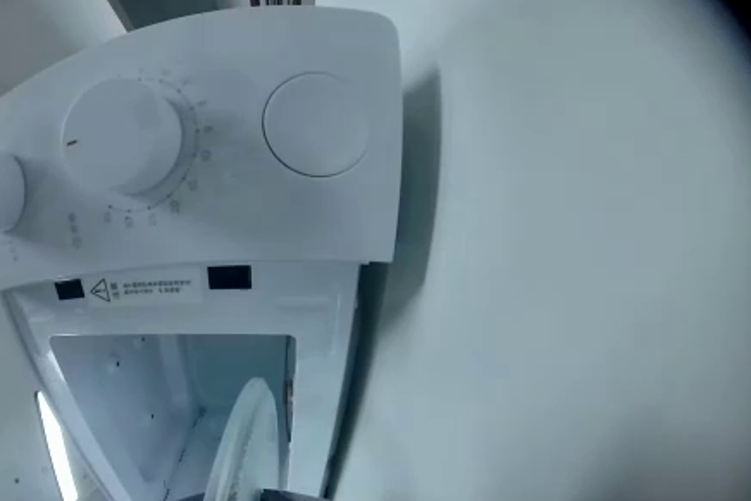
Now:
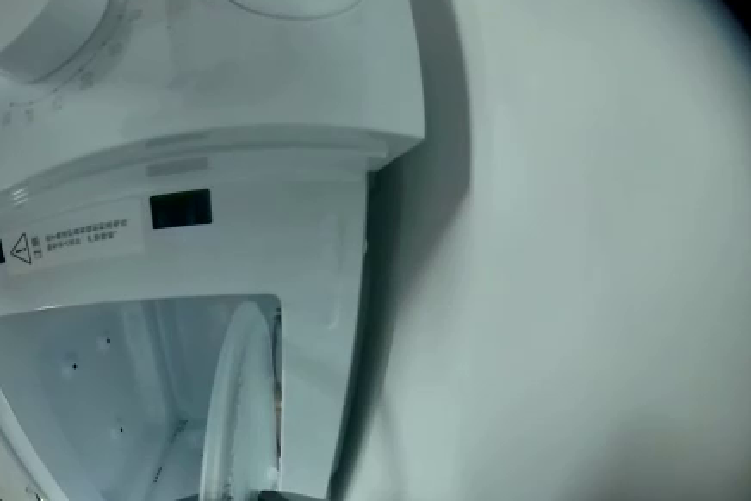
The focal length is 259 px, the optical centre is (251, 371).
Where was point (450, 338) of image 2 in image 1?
[405, 374]
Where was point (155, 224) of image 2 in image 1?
[211, 286]
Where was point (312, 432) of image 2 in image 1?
[315, 426]
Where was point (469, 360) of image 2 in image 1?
[413, 391]
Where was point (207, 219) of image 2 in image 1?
[248, 285]
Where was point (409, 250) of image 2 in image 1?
[388, 304]
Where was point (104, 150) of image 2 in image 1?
[190, 260]
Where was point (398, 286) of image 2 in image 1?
[381, 327]
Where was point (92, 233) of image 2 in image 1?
[162, 286]
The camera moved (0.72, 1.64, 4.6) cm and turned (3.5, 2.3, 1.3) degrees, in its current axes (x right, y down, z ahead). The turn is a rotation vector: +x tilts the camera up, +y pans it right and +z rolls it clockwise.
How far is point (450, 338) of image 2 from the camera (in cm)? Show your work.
Match in image 1: (405, 374)
Lens distortion: too large to triangulate
Depth ≈ 6.7 cm
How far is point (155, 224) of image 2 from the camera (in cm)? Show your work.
Match in image 1: (211, 286)
Lens distortion: too large to triangulate
Depth ≈ 8.0 cm
